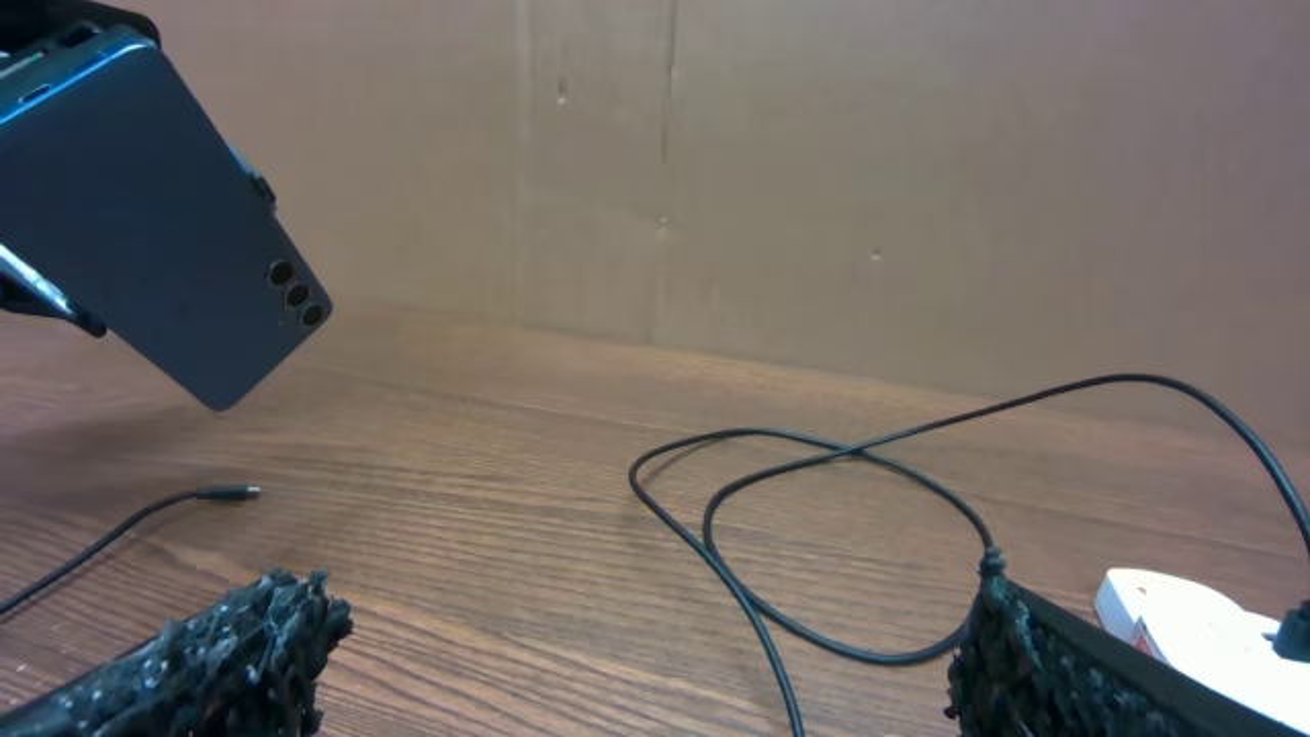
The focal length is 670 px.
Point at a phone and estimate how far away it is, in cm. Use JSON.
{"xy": [144, 232], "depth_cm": 24.2}
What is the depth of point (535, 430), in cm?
49.7
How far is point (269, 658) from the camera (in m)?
0.08
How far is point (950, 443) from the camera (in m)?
0.51
